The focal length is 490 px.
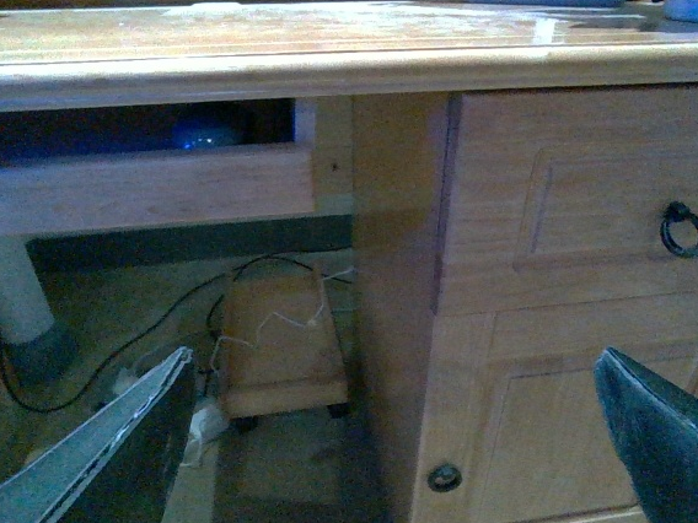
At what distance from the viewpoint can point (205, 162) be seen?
1.047 ft

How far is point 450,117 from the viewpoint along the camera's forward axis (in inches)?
13.99

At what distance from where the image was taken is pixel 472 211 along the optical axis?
383mm

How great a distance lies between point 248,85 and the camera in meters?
0.298

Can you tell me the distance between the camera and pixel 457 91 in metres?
0.339

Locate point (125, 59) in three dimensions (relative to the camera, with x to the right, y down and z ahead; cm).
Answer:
(-13.3, -12.1, 29.0)

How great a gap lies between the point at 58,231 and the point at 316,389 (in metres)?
0.780

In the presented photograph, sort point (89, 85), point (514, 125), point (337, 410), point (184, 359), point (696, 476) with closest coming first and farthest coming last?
point (696, 476) < point (184, 359) < point (89, 85) < point (514, 125) < point (337, 410)

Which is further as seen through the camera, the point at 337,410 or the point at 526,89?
the point at 337,410

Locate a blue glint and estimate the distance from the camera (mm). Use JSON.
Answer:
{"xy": [202, 140], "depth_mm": 321}

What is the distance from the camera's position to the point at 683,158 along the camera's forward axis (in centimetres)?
38.4

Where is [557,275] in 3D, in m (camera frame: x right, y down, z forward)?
(0.185, 0.013, 0.432)

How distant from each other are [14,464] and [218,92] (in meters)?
1.020

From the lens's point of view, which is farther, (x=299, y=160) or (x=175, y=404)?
(x=299, y=160)

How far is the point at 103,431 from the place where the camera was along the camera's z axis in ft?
0.244

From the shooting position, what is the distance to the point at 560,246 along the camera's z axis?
0.414m

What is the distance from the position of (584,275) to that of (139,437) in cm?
43.4

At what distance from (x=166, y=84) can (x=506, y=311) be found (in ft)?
1.102
